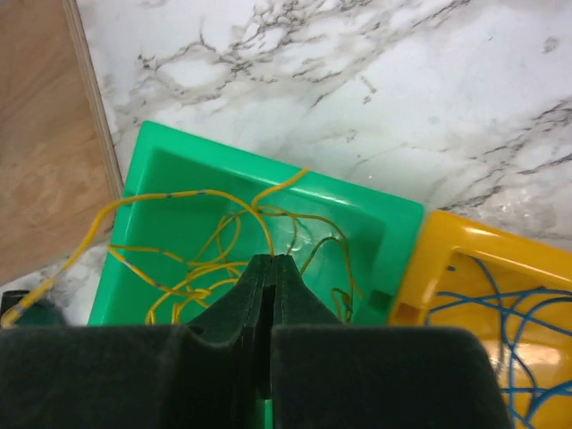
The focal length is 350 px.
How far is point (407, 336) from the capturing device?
0.033 meters

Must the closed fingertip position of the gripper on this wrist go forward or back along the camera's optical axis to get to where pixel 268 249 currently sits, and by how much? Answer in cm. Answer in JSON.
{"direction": "forward", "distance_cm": 5.7}

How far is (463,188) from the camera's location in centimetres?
18.0

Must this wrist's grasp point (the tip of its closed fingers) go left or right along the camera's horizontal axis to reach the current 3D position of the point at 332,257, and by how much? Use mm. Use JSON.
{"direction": "right", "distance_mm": 30}

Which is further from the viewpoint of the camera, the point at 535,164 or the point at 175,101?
the point at 175,101

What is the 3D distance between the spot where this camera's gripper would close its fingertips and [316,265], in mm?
55

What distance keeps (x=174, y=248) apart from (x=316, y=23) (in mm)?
155

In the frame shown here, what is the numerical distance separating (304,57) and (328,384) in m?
0.212

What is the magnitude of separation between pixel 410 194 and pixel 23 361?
18.3 centimetres

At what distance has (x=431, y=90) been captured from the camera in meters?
0.186

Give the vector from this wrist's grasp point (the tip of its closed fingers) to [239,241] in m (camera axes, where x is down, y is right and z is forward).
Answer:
(-0.004, -0.023, 0.062)

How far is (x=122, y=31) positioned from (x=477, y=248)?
0.281 meters

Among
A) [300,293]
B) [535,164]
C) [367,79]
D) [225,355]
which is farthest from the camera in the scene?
[367,79]

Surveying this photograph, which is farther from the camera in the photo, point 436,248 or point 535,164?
point 535,164

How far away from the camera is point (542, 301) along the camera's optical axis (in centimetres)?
16.2

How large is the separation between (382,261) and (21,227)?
29.0 centimetres

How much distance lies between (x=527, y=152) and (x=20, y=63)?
14.27 inches

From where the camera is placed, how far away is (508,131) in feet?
0.568

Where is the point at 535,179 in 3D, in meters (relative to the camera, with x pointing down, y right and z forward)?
(-0.018, 0.120, 0.169)

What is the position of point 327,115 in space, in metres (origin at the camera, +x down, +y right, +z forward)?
(-0.059, 0.023, 0.205)

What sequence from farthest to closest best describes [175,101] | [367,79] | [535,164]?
[175,101]
[367,79]
[535,164]

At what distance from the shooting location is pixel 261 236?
207 millimetres

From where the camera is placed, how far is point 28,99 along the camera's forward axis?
27.5 centimetres

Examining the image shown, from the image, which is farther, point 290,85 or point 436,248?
point 290,85

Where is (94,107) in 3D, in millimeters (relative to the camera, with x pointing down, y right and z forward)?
(-80, -142, 255)

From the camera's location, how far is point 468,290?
0.565 feet

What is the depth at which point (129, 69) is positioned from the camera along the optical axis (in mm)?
258
